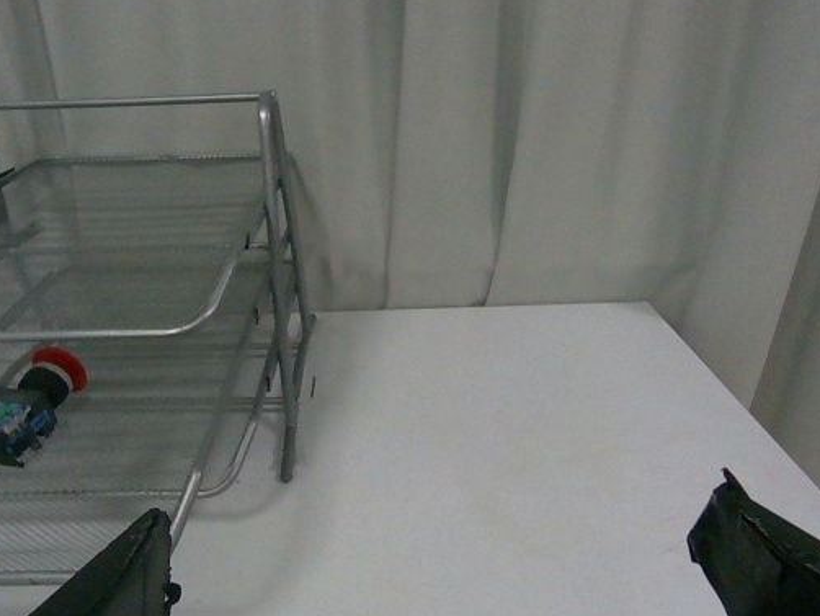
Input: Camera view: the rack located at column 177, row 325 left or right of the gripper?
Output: left
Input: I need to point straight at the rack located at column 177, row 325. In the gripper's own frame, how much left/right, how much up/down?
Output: The gripper should go 4.6 in left and 4.2 in down.
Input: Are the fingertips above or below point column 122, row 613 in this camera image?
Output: The fingertips appear above point column 122, row 613 in the camera image.
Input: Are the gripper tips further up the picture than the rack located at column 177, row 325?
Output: No.
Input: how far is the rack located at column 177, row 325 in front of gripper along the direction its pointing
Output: Close to 10.9 in.
